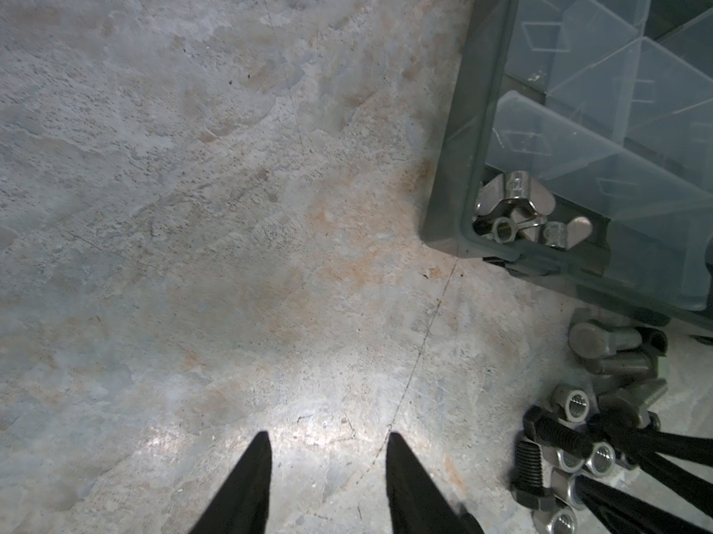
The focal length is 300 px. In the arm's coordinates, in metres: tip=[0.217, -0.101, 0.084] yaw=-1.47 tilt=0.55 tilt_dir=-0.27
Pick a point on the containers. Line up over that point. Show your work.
Containers: pixel (600, 153)
Where the gripper would land: (294, 374)
Offset right in the picture ≈ 0.157 m
Offset up in the picture ≈ 0.114 m
Picture right, in the arm's axes = (cos(yaw), sin(yaw)) = (cos(-1.47), sin(-1.47)) = (0.101, -0.995)
Picture up, in the arm's axes = (-sin(yaw), cos(yaw)) = (0.995, 0.101)
Move = offset right * picture right + offset up * picture up = 0.157 * (0.101, -0.995) + 0.114 * (0.995, 0.101) = (0.129, -0.145) m
Target = tip + move = (0.217, -0.101) + (0.129, -0.145) = (0.346, -0.246) m
Distance to move = sqrt(0.129^2 + (-0.145)^2) = 0.194 m
Lined up before moving (within 0.02 m)? 0.194 >= 0.02, so no
